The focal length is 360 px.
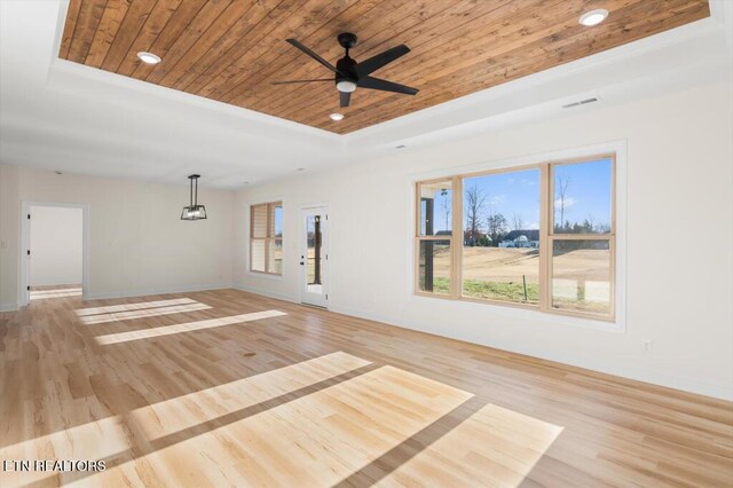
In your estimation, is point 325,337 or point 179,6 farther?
point 325,337

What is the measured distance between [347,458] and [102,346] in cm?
400

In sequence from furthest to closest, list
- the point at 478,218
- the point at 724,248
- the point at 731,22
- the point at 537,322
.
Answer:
1. the point at 478,218
2. the point at 537,322
3. the point at 724,248
4. the point at 731,22

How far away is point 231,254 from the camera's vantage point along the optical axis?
10.4 metres

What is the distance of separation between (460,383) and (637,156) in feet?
9.42

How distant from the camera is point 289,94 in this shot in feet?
13.3

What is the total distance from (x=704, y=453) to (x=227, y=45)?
181 inches

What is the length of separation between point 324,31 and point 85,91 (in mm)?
2479

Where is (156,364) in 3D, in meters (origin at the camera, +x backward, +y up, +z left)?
(-3.98, -1.33, 2.31)

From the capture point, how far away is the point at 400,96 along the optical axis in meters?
4.12

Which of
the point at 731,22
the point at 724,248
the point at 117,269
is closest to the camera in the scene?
the point at 731,22

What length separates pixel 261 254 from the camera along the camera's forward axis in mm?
9453

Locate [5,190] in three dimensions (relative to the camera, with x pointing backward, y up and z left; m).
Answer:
(-6.95, 1.02, 6.94)

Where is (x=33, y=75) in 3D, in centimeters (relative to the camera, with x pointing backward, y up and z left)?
(-311, 145, 286)

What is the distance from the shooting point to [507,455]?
7.70 ft

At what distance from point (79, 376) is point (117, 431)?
1503 millimetres

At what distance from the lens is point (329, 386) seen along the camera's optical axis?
344 centimetres

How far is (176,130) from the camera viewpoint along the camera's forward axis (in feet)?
15.0

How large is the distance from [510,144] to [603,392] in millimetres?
2911

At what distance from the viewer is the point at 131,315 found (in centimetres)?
650

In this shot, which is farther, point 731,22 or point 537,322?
point 537,322

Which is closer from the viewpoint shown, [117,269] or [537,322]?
[537,322]

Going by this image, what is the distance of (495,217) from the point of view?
495 cm
